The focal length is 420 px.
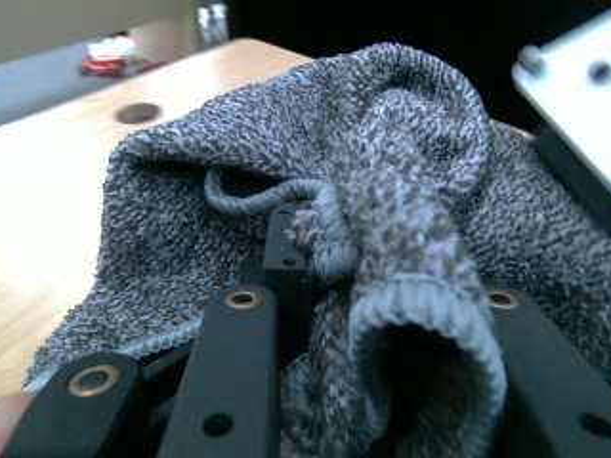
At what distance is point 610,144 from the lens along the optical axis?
0.334 feet

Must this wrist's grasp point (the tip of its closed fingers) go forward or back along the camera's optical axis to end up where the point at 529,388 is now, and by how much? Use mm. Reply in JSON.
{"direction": "back", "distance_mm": 57}

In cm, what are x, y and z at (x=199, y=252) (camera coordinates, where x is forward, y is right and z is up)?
(12.7, -3.2, -0.7)

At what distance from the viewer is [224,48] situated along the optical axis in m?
0.599

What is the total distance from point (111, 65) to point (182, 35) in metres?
0.436

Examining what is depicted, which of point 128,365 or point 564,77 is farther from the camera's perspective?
point 564,77

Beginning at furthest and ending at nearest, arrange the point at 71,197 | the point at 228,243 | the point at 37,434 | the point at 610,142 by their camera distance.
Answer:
1. the point at 71,197
2. the point at 228,243
3. the point at 610,142
4. the point at 37,434

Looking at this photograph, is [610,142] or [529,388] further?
[610,142]

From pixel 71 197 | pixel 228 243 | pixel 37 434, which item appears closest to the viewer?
pixel 37 434

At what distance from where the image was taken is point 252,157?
4.53 inches

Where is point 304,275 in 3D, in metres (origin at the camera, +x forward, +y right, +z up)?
(0.086, 0.000, -0.010)

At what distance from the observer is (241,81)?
1.717 feet

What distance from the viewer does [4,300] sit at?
273mm

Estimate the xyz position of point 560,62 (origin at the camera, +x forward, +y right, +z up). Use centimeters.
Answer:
(11.7, 7.2, 4.7)

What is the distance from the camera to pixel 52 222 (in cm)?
32.8

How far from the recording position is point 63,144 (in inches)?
16.16

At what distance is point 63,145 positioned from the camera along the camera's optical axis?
40.9 cm

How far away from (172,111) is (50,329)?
284mm

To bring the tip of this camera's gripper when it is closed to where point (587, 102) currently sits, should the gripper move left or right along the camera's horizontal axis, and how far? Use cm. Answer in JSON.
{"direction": "right", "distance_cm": 6.5}

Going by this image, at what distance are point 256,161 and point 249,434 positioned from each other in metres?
0.079

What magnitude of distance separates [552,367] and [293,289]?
47mm

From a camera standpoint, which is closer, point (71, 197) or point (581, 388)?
point (581, 388)

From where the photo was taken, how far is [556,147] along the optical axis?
10.7 centimetres

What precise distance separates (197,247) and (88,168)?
0.311 m

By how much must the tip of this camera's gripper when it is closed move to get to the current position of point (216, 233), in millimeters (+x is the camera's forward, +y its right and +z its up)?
(15, -36, 6)

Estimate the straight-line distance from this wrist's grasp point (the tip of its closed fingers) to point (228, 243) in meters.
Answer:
0.036

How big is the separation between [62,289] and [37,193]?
121 millimetres
